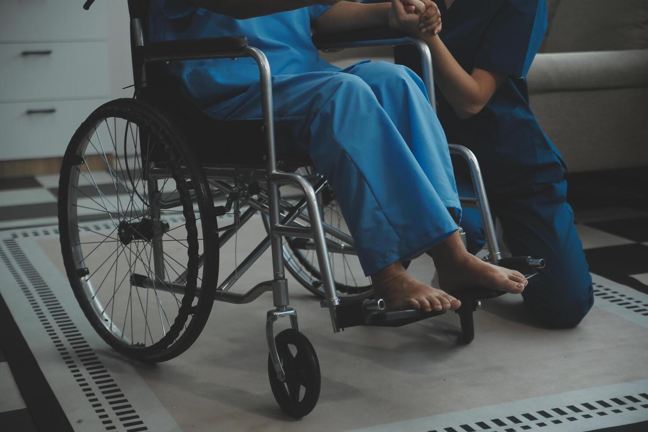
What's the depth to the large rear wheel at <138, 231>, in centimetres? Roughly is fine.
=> Estimated at 278 cm.
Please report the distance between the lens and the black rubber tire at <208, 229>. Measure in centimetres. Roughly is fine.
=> 259 cm.
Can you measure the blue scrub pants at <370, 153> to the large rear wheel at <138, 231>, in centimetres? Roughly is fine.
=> About 65 cm apart.
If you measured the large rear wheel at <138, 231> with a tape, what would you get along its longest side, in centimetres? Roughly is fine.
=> close to 66 cm
